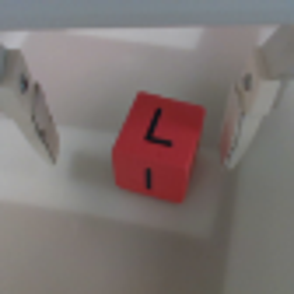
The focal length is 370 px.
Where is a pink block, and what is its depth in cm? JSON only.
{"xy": [159, 145], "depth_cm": 15.8}
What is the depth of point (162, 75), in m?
0.219
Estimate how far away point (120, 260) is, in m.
0.168
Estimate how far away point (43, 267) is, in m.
0.167
